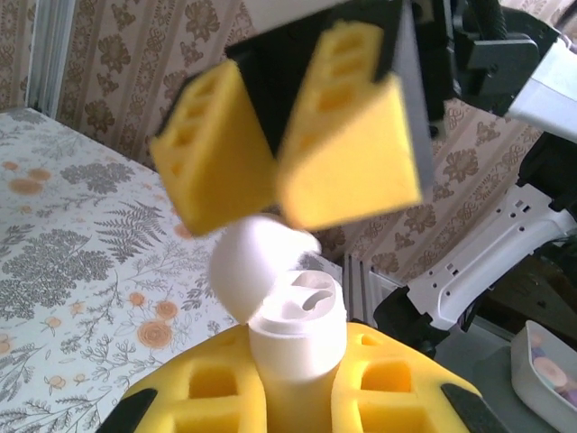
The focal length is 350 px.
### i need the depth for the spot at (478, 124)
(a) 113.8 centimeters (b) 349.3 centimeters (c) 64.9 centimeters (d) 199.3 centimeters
(c) 64.9 centimeters

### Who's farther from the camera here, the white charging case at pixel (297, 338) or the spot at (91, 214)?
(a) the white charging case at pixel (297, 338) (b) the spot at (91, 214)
(b) the spot at (91, 214)

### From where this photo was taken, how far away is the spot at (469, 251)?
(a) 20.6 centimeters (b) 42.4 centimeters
(b) 42.4 centimeters

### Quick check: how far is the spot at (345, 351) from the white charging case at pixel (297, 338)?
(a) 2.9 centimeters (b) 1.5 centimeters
(b) 1.5 centimeters

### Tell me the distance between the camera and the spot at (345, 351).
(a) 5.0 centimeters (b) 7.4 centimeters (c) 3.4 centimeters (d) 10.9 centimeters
(b) 7.4 centimeters

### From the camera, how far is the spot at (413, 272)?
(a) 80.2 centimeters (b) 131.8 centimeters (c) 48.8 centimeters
(a) 80.2 centimeters

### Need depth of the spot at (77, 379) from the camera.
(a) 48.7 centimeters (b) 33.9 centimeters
(b) 33.9 centimeters

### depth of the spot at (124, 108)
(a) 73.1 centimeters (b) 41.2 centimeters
(a) 73.1 centimeters

